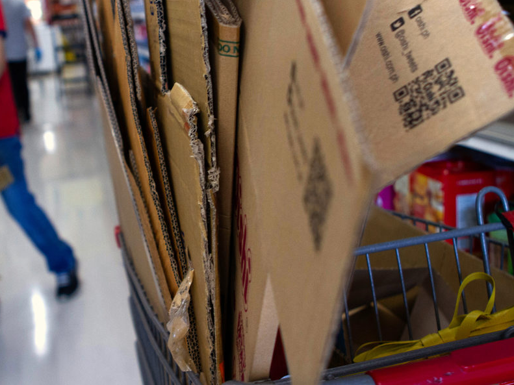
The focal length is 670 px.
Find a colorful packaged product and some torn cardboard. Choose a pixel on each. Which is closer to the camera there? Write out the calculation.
Colorful packaged product: pixel (449, 191), depth ≈ 187.8 cm
Torn cardboard: pixel (223, 103), depth ≈ 104.0 cm
Depths: 104.0 < 187.8
Closer: torn cardboard
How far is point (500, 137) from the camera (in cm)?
163.9
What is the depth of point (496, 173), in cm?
186.3
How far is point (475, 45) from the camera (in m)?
0.922
